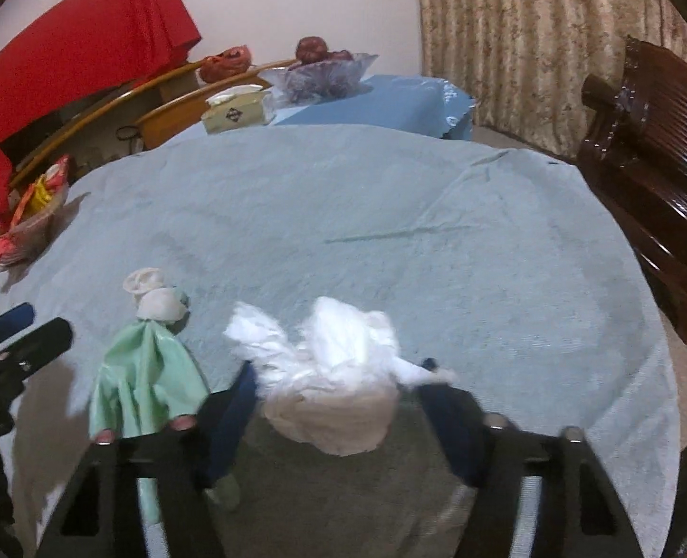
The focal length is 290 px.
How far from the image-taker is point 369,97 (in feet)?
1.678

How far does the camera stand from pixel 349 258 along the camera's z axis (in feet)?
0.591

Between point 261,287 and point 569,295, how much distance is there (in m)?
0.188

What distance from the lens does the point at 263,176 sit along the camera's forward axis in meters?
0.281

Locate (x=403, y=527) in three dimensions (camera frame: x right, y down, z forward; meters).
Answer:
(0.023, 0.093, 0.078)

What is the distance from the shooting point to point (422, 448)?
10.0cm

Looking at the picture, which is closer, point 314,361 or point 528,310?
point 314,361

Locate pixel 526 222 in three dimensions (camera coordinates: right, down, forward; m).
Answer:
(0.135, -0.043, 0.182)

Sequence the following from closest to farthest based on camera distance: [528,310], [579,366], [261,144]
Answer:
[579,366], [528,310], [261,144]

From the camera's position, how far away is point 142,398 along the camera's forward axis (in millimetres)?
103

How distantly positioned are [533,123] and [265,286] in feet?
6.837

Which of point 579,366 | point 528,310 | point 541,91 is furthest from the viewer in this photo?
point 541,91

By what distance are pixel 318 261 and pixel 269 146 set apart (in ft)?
0.766

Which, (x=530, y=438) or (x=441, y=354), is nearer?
(x=530, y=438)

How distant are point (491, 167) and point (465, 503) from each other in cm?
26.3

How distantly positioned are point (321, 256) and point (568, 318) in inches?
6.07

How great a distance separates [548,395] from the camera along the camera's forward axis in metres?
0.101

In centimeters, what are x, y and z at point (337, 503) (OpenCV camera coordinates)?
(-0.2, 8.7, 8.8)

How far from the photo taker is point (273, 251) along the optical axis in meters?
0.195

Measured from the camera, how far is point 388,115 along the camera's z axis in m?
0.410

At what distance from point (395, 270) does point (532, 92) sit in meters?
2.025

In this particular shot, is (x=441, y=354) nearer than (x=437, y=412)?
No

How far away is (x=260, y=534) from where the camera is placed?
0.261 feet
